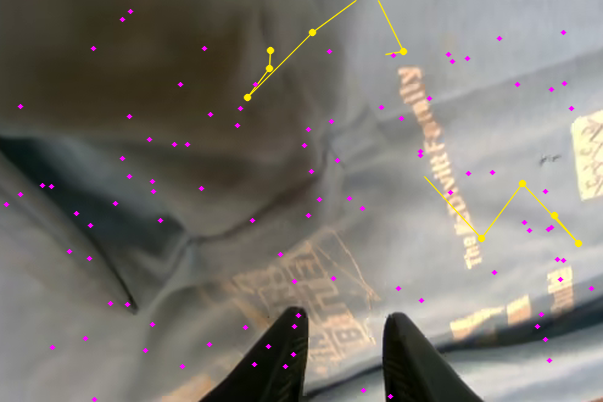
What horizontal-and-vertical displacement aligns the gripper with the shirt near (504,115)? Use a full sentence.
For the TCP to aim directly at the shirt near (504,115), the required in-plane correction is 5.6 cm to the right and 3.3 cm up.
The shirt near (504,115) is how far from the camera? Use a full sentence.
The distance from the camera to the shirt near (504,115) is 14.1 cm.
